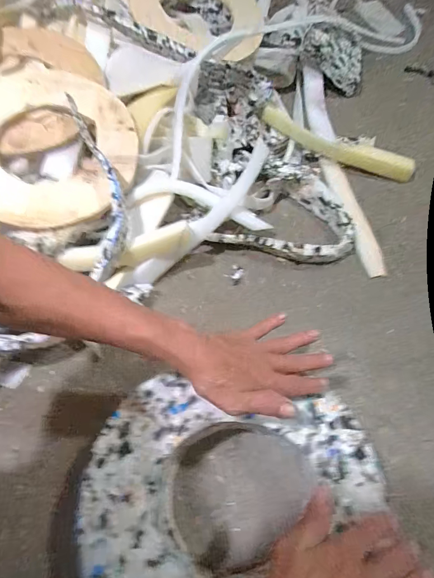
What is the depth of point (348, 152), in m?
0.65
